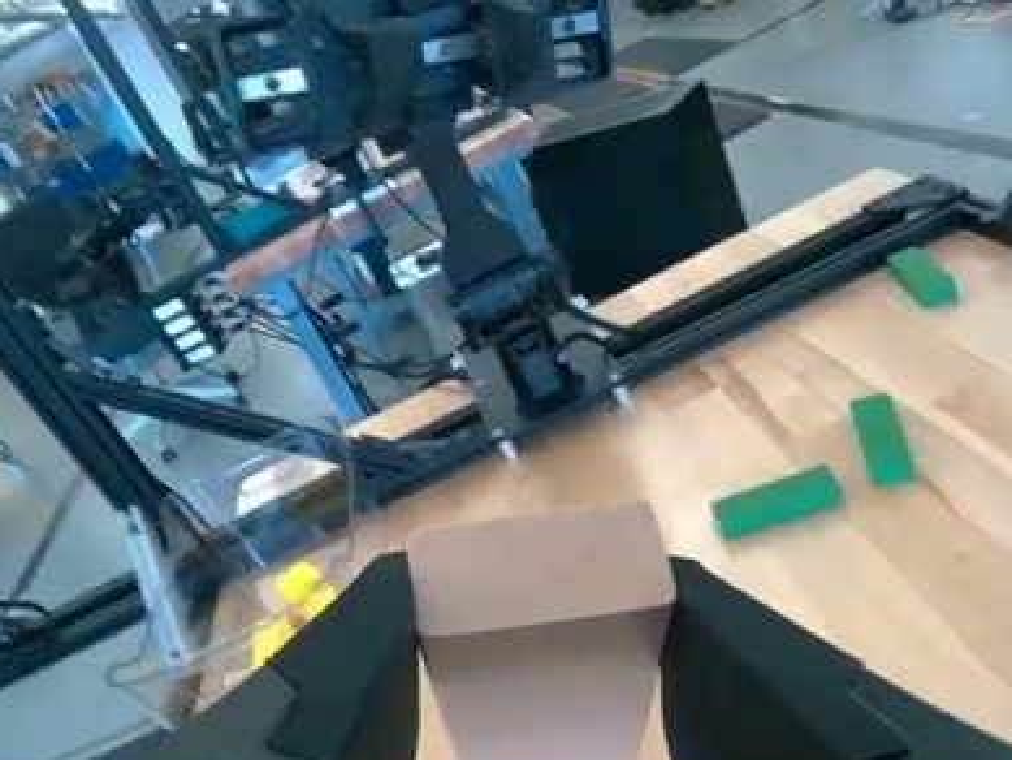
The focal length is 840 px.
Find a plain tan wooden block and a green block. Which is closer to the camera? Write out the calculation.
Plain tan wooden block: at (545, 589), depth ≈ 9.8 cm
Green block: at (771, 506), depth ≈ 51.8 cm
Compare the depths: 9.8 < 51.8
Closer: plain tan wooden block
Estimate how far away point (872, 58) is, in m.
3.579
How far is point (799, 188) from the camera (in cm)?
287.6
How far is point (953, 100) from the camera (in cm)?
290.3
